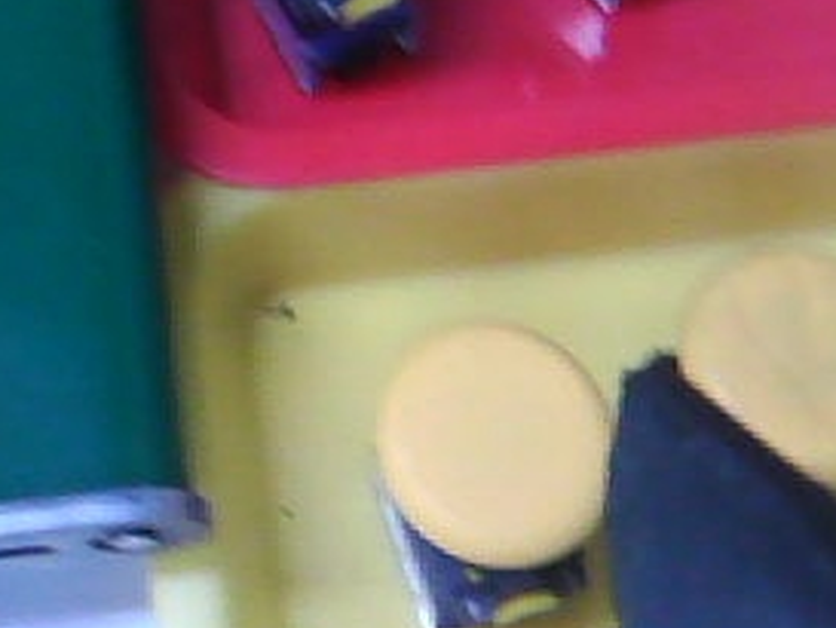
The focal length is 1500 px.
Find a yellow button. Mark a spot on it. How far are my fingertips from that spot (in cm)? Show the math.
Where the fingertips would meet: at (258, 507), depth ≈ 11.7 cm
Yellow button: at (491, 418), depth ≈ 24.2 cm
Forward = object depth - fingertip depth = 24.2 - 11.7 = 12.5 cm
Right of the fingertips ≈ 4.1 cm
Down from the fingertips ≈ 2.0 cm
Distance = sqrt(forward^2 + right^2 + down^2) = sqrt(12.5^2 + 4.1^2 + 2.0^2) = 13.3 cm
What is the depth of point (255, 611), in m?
0.292
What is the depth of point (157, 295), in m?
0.268
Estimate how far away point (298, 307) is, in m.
0.332
